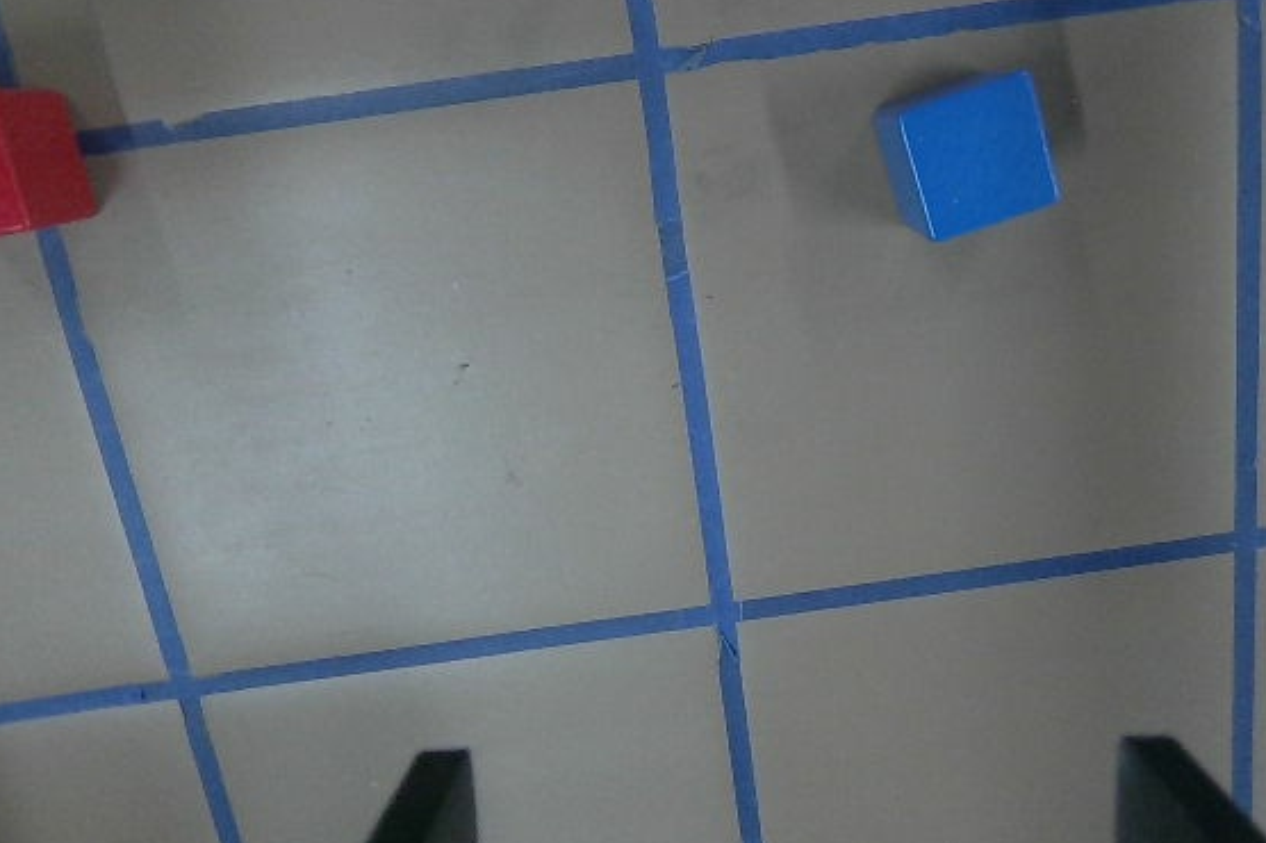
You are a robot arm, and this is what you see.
### Give me the width of the blue block located at column 966, row 151, please. I need it in inches.
2.2 inches

